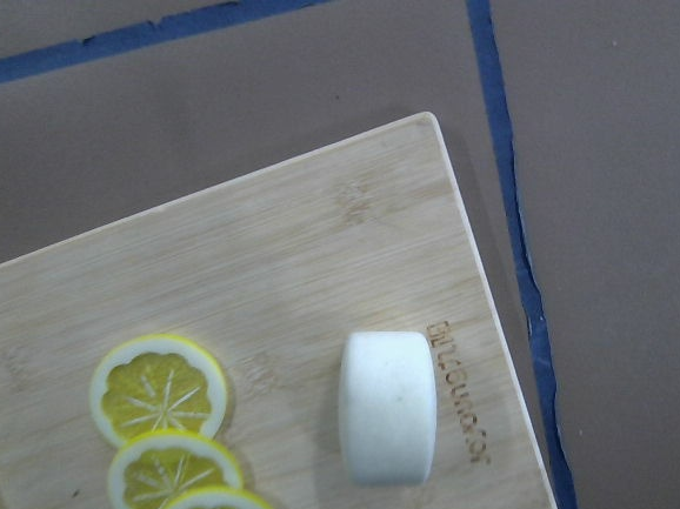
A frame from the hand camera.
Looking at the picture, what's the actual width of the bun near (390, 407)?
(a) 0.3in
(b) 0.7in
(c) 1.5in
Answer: (c)
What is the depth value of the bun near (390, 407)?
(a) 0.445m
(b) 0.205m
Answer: (b)
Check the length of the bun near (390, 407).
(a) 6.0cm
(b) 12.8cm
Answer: (a)
